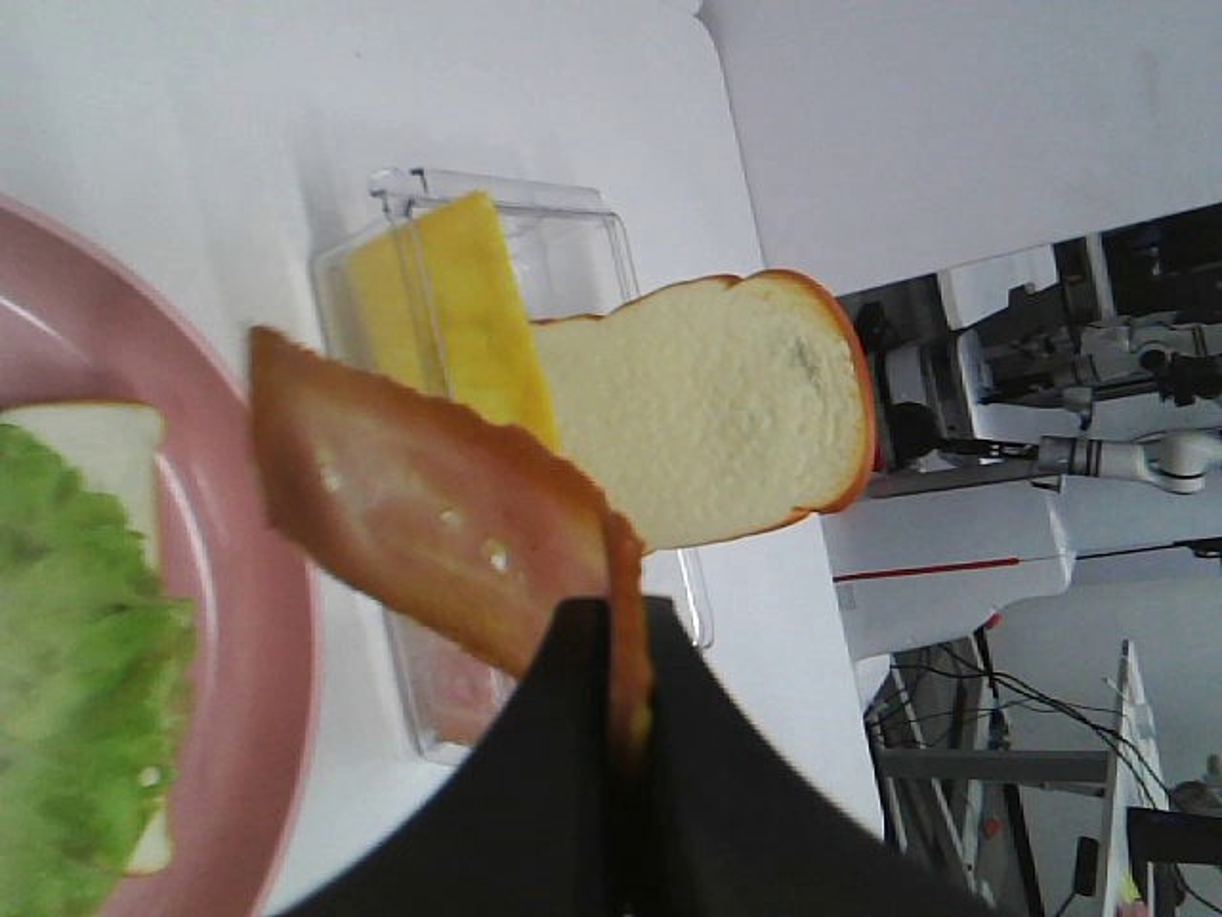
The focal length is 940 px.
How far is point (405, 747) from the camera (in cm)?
31.4
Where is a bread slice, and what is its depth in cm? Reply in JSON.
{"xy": [715, 402], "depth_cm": 36.3}
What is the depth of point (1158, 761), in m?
2.046
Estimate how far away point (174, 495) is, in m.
0.245
